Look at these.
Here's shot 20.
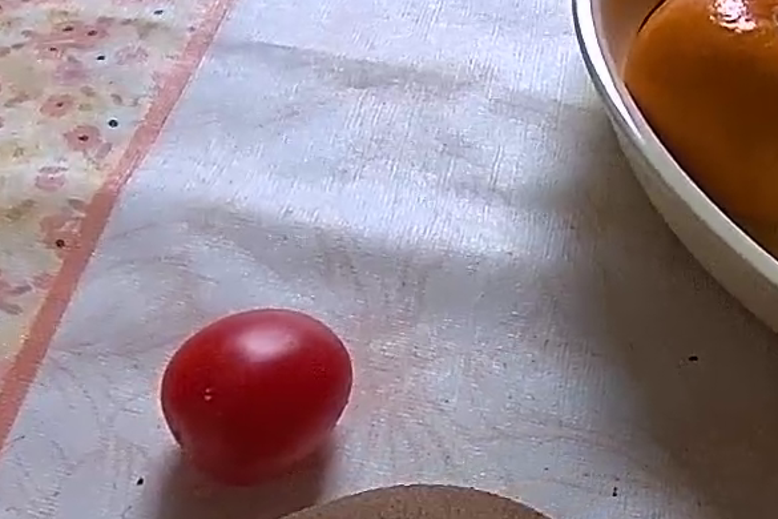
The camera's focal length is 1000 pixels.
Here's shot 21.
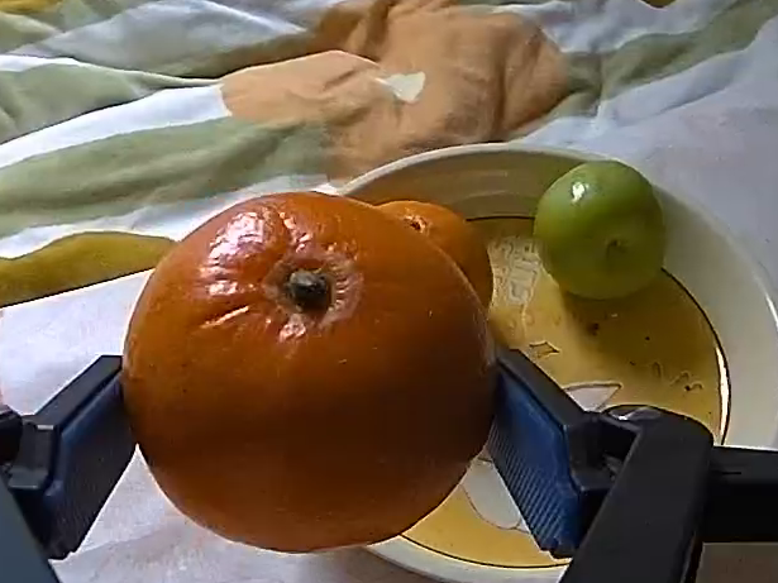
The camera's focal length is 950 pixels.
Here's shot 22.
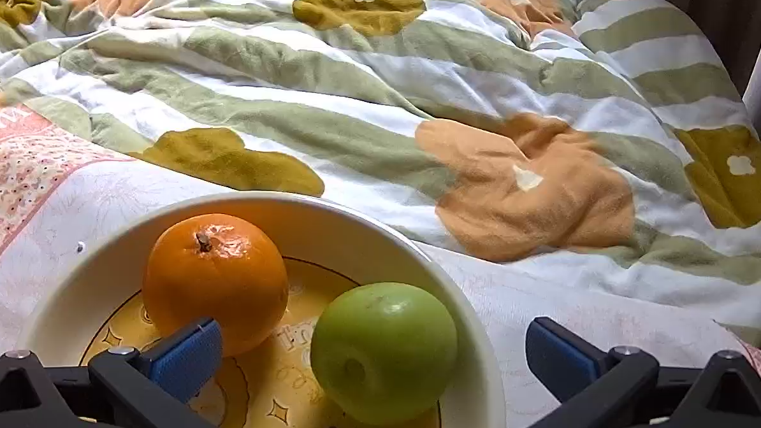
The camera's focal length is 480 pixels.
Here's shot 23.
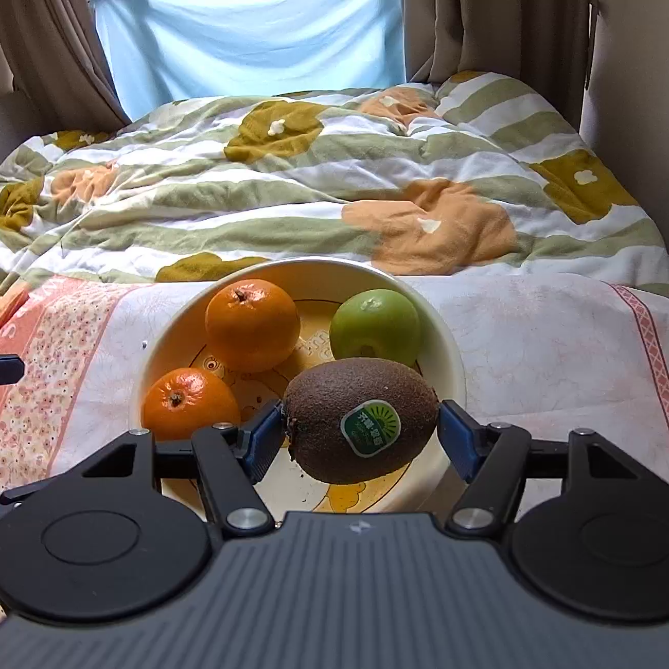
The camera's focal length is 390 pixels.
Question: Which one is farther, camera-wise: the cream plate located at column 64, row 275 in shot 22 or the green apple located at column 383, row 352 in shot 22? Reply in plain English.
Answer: The cream plate is more distant.

